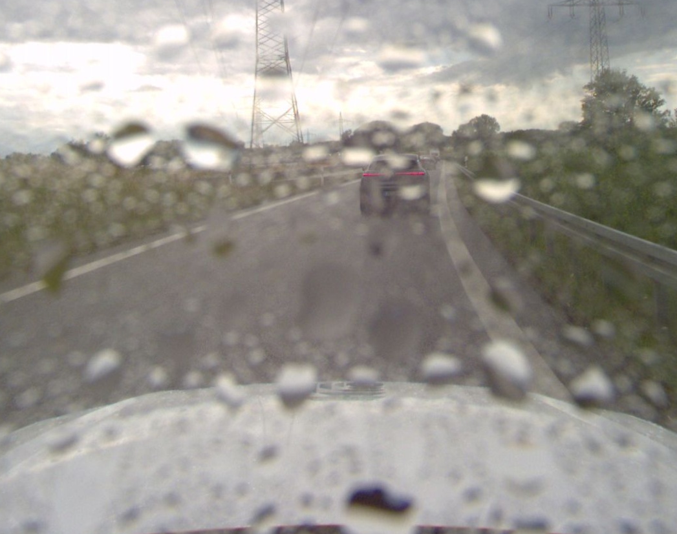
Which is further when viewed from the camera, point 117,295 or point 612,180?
point 612,180

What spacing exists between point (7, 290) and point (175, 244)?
4052 mm

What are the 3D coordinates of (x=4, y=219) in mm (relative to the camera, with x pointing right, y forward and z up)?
(-7562, 13991, 1068)

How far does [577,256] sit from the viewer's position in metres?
8.71

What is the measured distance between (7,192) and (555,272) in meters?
14.7

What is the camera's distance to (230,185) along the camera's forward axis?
29.2 m

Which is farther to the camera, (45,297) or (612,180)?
(612,180)

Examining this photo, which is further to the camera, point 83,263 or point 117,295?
point 83,263

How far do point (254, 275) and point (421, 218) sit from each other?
24.4 ft

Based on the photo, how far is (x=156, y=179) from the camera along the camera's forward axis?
20.8 metres

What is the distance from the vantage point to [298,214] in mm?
16073

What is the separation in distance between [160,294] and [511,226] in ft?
24.4

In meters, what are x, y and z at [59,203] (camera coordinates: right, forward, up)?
(-7.30, 16.17, 1.64)

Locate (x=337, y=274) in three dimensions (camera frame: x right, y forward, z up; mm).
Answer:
(-39, 7983, -65)

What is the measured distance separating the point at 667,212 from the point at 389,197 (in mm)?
6182

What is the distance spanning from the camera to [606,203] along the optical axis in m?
14.9

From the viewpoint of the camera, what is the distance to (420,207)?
14.8 metres

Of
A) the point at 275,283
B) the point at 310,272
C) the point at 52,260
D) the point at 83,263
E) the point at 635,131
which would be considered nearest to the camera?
the point at 275,283

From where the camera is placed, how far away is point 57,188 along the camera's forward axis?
1686cm

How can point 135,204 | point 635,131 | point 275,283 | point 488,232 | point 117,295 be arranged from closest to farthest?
point 117,295 < point 275,283 < point 488,232 < point 135,204 < point 635,131

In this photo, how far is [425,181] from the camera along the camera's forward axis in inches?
579

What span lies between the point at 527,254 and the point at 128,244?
21.5ft

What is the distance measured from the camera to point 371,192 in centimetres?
1489
